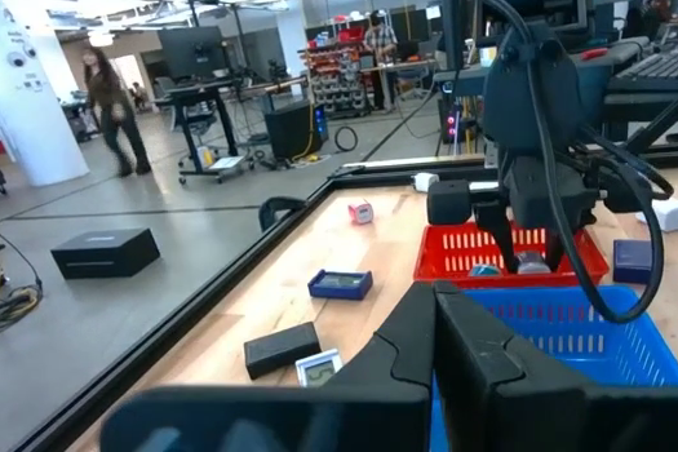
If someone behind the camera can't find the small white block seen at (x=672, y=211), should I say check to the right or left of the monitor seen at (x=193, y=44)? right
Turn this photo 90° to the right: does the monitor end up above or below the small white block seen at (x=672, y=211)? above
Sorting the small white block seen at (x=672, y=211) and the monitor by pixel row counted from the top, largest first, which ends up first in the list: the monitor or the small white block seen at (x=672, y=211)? the small white block
